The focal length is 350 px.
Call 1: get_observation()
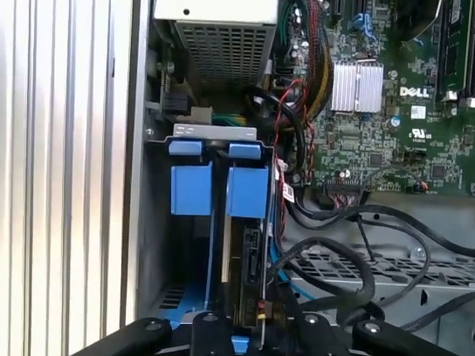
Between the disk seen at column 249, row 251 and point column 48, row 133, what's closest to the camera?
The disk seen at column 249, row 251
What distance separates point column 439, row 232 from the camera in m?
0.340m
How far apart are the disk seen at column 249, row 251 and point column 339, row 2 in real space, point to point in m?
0.253m
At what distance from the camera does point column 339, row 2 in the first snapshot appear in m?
0.320m
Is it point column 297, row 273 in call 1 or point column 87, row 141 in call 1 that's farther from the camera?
Point column 87, row 141 in call 1
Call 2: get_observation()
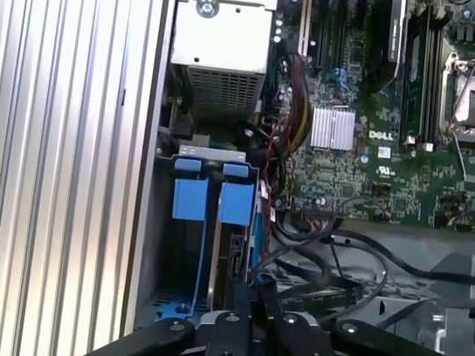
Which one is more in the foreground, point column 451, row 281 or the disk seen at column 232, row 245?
The disk seen at column 232, row 245
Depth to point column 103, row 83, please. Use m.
0.386m
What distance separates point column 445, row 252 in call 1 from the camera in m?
0.330m
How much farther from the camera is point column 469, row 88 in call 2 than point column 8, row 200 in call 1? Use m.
0.060m
